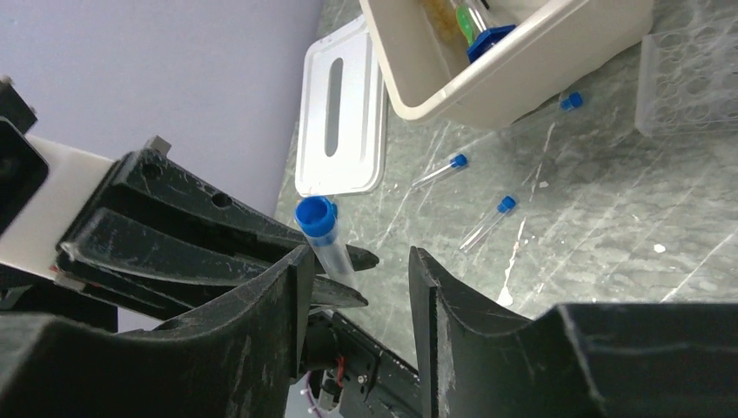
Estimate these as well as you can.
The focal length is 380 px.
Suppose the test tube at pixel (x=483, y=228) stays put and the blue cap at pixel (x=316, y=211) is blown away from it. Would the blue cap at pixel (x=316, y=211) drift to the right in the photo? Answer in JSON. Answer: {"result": "no"}
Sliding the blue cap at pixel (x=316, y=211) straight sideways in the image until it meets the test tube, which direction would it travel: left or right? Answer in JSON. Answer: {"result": "right"}
